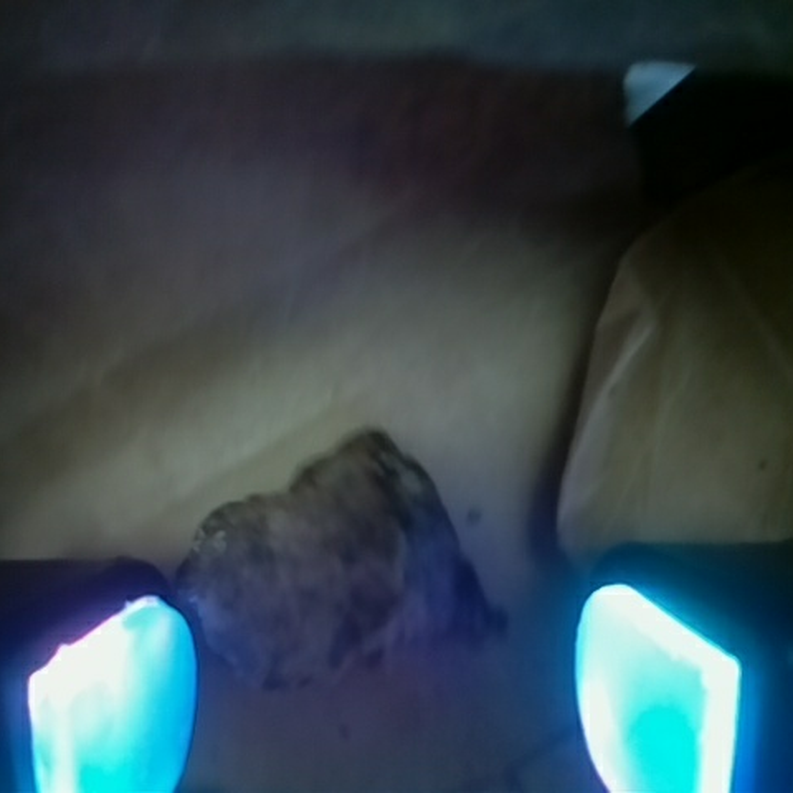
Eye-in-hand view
Query: Can I get the width of the rock, in cm? A rough figure will do.
Result: 4 centimeters
